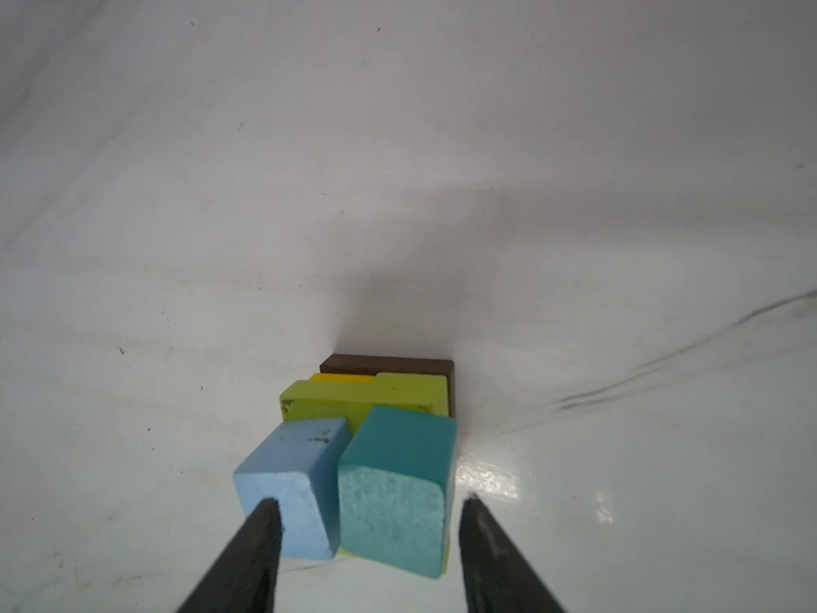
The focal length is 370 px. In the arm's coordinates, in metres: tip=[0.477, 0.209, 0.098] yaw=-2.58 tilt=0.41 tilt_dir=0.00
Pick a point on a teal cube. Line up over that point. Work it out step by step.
Teal cube: at (397, 460)
Where the gripper would land: (373, 498)
Gap right in the picture: about 0.004 m
Gap up in the picture: about 0.009 m
Picture right, in the arm's axes = (cos(yaw), sin(yaw)) = (cos(-2.58), sin(-2.58)) = (-0.846, -0.533)
Picture up, in the arm's axes = (-sin(yaw), cos(yaw)) = (0.533, -0.846)
Move = gap right * picture right + gap up * picture up = 0.004 * (-0.846, -0.533) + 0.009 * (0.533, -0.846) = (0.001, -0.010) m
Goal = tip + move = (0.477, 0.209) + (0.001, -0.010) = (0.478, 0.199) m
Length of the move = sqrt(0.001^2 + (-0.010)^2) = 0.010 m
Lined up before moving (within 0.02 m)? 0.010 < 0.02, so yes
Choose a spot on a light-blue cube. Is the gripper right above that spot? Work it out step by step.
Light-blue cube: at (287, 472)
Where the gripper would land: (373, 498)
Gap right in the picture: about -0.027 m
Gap up in the picture: about 0.002 m
Picture right, in the arm's axes = (cos(yaw), sin(yaw)) = (cos(-2.58), sin(-2.58)) = (-0.846, -0.533)
Picture up, in the arm's axes = (-sin(yaw), cos(yaw)) = (0.533, -0.846)
Move = gap right * picture right + gap up * picture up = -0.027 * (-0.846, -0.533) + 0.002 * (0.533, -0.846) = (0.024, 0.013) m
Goal = tip + move = (0.477, 0.209) + (0.024, 0.013) = (0.501, 0.222) m
Length of the move = sqrt(0.024^2 + 0.013^2) = 0.027 m
Lined up (within 0.02 m)? 0.027 >= 0.02, so no
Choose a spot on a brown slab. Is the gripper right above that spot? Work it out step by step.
Brown slab: at (349, 364)
Where the gripper would land: (373, 498)
Gap right in the picture: about -0.035 m
Gap up in the picture: about 0.007 m
Picture right, in the arm's axes = (cos(yaw), sin(yaw)) = (cos(-2.58), sin(-2.58)) = (-0.846, -0.533)
Picture up, in the arm's axes = (-sin(yaw), cos(yaw)) = (0.533, -0.846)
Move = gap right * picture right + gap up * picture up = -0.035 * (-0.846, -0.533) + 0.007 * (0.533, -0.846) = (0.033, 0.013) m
Goal = tip + move = (0.477, 0.209) + (0.033, 0.013) = (0.510, 0.222) m
Length of the move = sqrt(0.033^2 + 0.013^2) = 0.035 m
Lined up (within 0.02 m)? 0.035 >= 0.02, so no
